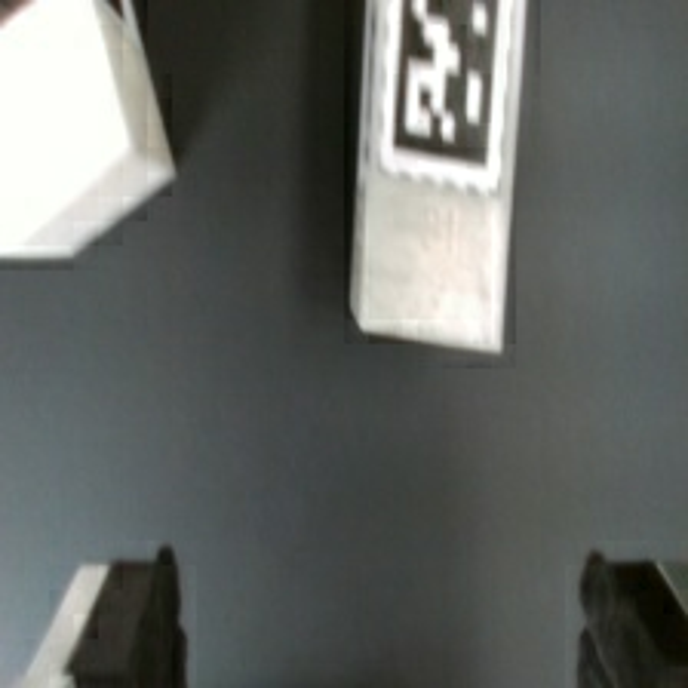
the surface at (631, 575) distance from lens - 0.076m
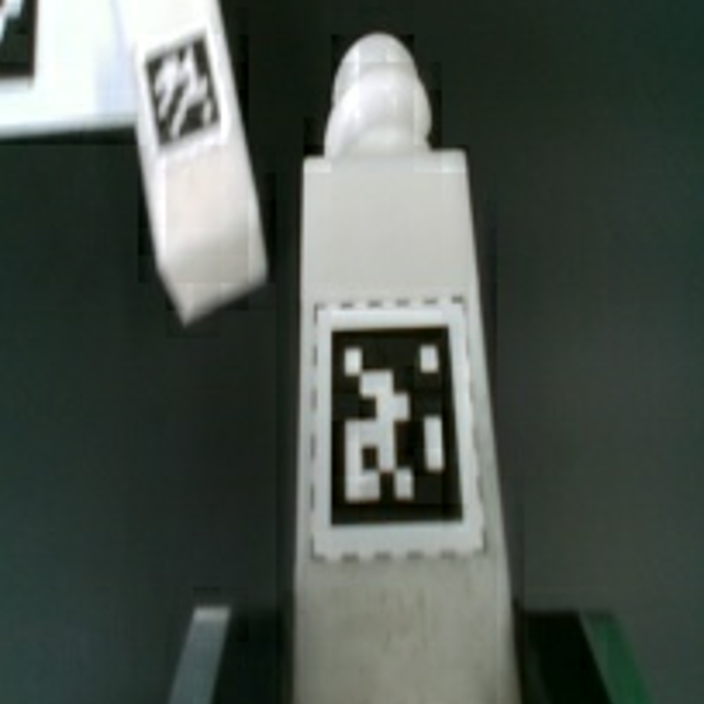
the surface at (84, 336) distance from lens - 0.183m
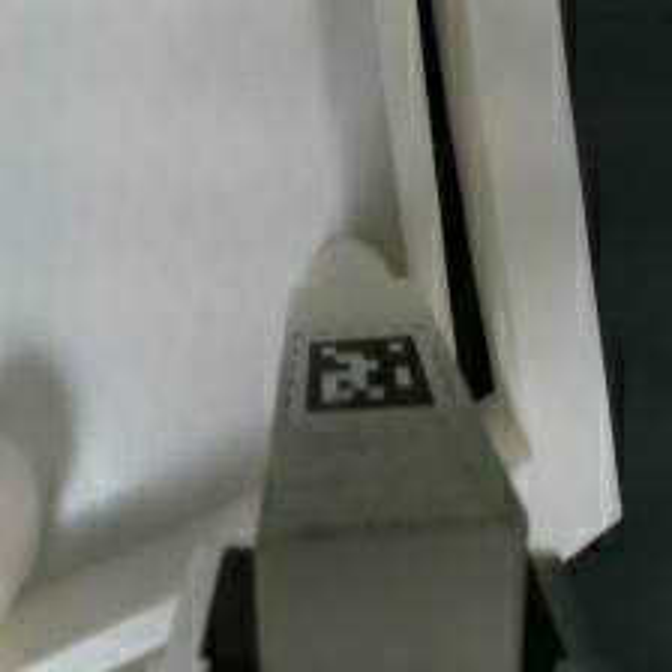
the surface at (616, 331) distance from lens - 0.149m
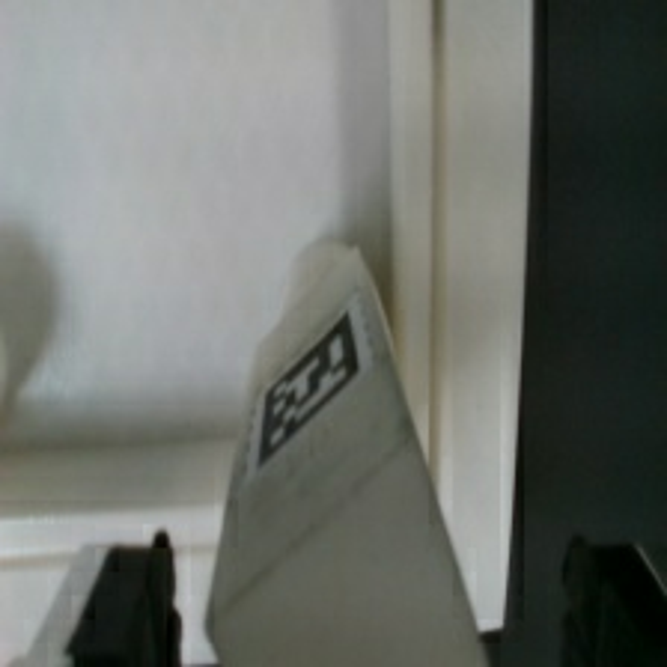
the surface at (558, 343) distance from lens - 0.152m
